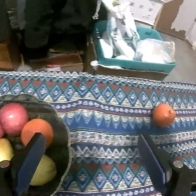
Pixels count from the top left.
The z-distance from the camera to the patterned tablecloth seen at x=106, y=102 is 36.2 cm.
Between pixel x=46, y=99 and the bowl seen at x=61, y=132, the nearer to the camera turns out to be the bowl seen at x=61, y=132.
The range from the camera to pixel x=108, y=167 is 27.3 cm.
From the viewpoint of this photo, pixel x=87, y=65 is 67.5 cm away.
Seen from the camera, pixel x=29, y=76 lies at a depth of 35.5 cm.
